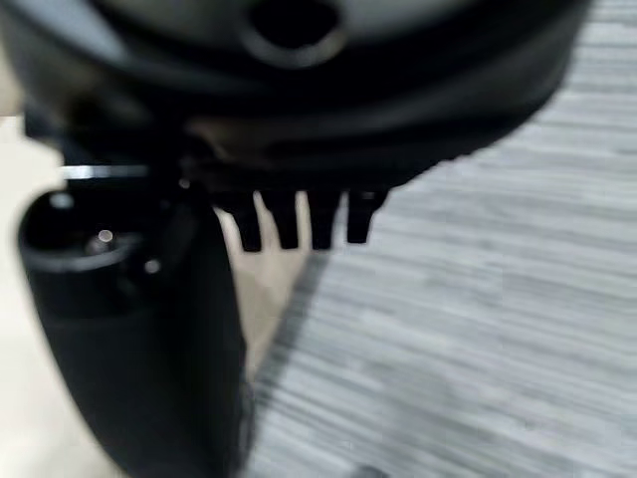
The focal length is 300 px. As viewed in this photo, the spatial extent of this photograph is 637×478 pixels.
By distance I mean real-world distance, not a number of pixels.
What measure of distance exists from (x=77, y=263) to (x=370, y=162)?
61 millimetres

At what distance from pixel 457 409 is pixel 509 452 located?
0.298 ft

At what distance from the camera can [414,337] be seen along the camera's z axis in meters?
0.60

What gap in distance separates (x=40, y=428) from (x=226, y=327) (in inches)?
10.99

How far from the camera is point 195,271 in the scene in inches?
2.84

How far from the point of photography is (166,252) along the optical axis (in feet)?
0.21

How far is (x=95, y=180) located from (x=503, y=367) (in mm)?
648

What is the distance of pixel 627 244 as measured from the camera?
0.57 meters

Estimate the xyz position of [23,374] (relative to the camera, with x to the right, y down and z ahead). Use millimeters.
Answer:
(-251, 108, 253)

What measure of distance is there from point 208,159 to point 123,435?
7.4 cm

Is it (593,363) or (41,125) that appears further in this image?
(593,363)

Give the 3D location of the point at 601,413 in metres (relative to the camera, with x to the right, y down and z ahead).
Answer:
(0.456, 0.264, 0.470)

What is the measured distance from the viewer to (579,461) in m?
0.45

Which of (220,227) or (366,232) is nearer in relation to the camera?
(220,227)

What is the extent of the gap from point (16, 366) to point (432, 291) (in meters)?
0.63

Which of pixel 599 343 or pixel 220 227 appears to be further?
pixel 599 343

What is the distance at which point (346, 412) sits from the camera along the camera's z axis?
0.56 metres

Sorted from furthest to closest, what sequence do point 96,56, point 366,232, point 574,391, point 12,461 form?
point 574,391 → point 12,461 → point 366,232 → point 96,56

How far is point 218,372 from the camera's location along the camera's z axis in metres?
0.08

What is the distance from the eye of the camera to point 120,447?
81 millimetres

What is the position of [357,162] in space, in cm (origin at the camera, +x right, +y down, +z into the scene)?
(0.9, -1.9, 6.5)

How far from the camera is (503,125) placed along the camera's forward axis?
59 millimetres

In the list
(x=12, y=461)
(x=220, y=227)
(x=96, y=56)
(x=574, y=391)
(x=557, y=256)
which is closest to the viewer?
(x=96, y=56)
